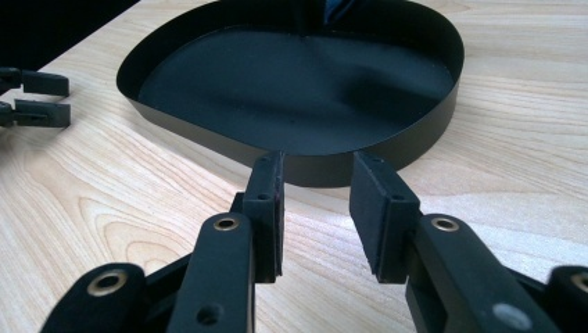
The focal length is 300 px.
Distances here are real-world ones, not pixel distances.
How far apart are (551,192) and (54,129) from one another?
0.401 m

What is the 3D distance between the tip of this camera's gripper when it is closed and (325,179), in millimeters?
52

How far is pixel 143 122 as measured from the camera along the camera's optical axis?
0.268 metres

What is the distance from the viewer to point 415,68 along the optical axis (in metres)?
0.209

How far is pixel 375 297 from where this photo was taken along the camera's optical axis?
130 millimetres

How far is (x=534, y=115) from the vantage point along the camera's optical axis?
163 mm

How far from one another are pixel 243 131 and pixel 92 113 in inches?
7.58

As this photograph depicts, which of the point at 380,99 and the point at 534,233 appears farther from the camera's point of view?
the point at 380,99

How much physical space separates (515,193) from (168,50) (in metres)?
0.336

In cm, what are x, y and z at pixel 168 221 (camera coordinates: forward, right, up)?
(18.8, -7.8, -3.4)

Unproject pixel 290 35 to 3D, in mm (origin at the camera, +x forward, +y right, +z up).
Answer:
(283, -3, 123)

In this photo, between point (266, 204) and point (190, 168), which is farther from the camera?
point (190, 168)

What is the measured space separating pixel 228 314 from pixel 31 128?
0.391 m

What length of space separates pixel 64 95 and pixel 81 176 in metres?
0.165

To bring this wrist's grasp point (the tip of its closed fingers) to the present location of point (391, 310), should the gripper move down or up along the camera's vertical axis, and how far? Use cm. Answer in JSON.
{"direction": "down", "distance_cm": 5.3}

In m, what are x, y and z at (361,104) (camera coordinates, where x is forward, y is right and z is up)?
(0.202, 0.045, 0.041)

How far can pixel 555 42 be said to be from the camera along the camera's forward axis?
19.2 centimetres

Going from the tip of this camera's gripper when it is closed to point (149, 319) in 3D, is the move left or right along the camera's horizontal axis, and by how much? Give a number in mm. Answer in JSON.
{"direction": "left", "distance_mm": 36}

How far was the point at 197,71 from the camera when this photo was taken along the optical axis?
11.57 inches

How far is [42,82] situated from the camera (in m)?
0.329

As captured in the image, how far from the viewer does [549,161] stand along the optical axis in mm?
146

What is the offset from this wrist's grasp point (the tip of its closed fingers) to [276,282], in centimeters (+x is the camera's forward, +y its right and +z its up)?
(3.3, -1.7, -4.9)

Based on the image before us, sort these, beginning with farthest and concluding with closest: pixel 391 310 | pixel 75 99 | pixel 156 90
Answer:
pixel 75 99, pixel 156 90, pixel 391 310

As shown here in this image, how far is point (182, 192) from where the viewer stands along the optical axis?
20.0 centimetres

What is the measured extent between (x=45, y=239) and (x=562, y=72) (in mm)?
349

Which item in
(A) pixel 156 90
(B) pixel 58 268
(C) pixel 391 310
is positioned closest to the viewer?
(C) pixel 391 310
